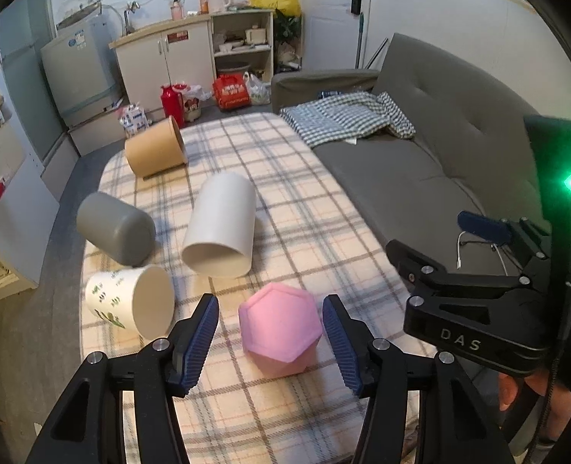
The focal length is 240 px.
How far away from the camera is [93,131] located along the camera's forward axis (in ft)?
4.085

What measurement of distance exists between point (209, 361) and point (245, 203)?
0.164 metres

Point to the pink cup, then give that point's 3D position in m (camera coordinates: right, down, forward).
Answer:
(281,330), at (-0.002, 0.057, 0.130)

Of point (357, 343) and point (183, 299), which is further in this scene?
point (183, 299)

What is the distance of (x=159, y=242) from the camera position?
270 mm

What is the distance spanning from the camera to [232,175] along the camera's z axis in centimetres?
25.3

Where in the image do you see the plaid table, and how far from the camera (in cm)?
(286, 207), 31.4 cm

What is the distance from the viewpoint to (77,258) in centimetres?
78.8

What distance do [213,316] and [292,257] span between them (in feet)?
0.550

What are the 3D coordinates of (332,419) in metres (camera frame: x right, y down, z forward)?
(0.047, 0.172, 0.164)

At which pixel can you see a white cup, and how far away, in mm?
[221,226], 207 mm

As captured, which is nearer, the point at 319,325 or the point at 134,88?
the point at 319,325

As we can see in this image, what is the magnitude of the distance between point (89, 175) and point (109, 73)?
31.11 inches

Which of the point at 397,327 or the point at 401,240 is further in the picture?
the point at 401,240

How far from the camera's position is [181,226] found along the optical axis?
0.288m

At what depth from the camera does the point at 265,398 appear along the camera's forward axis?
17.6cm

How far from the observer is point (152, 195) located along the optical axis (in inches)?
12.63

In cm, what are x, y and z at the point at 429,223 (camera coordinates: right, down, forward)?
(41.1, -2.7, 58.2)

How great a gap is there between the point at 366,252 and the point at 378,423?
245 mm

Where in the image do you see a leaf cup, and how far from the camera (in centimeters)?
[131,305], 15.5 centimeters

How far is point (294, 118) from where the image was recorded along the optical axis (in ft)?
2.760
